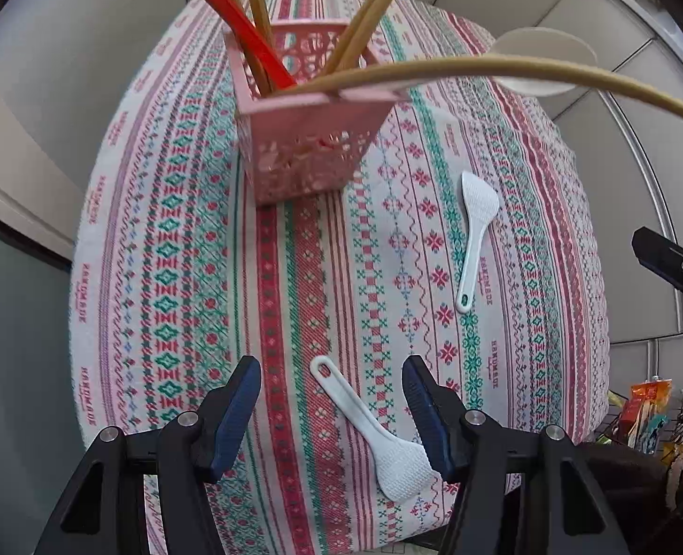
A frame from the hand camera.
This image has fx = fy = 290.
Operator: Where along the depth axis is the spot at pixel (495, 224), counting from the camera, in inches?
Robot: 9.6 in.
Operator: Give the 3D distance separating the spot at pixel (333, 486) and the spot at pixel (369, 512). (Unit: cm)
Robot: 3.9 cm.
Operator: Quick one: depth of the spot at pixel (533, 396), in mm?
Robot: 218 mm.
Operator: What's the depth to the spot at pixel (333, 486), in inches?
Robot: 6.3 in.
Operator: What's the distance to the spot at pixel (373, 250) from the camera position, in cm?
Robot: 20.4 cm.
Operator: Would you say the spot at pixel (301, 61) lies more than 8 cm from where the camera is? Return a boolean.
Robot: True
